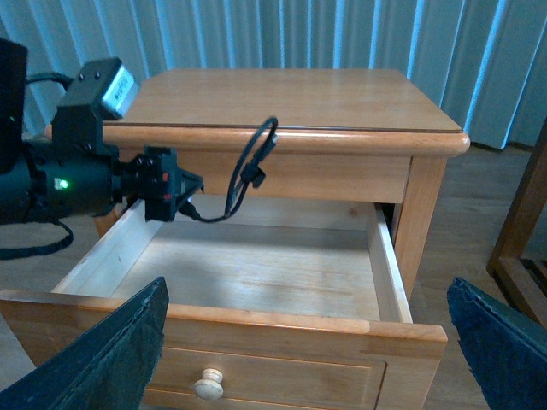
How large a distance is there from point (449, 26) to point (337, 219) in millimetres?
1317

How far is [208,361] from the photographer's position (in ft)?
0.963

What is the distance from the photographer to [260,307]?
415 mm

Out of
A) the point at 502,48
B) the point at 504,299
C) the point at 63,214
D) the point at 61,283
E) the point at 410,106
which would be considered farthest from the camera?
the point at 502,48

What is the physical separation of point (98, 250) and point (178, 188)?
0.599ft

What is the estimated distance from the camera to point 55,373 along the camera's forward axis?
0.064 metres

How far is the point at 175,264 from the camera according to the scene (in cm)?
48.4

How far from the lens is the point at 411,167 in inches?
14.95

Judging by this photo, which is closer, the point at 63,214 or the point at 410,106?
the point at 63,214

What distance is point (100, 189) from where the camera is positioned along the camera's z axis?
0.816 feet

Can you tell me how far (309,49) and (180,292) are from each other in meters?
1.344

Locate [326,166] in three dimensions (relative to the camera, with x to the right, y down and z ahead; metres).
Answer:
(0.060, -0.049, 0.389)

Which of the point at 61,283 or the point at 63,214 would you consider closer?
the point at 63,214

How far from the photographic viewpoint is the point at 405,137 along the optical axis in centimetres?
35.9

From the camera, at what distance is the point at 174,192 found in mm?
281

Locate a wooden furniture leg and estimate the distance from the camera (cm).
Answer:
(521, 231), 81.5 cm

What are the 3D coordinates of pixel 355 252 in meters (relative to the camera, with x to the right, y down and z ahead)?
(0.118, 0.063, 0.495)

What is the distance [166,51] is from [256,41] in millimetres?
419
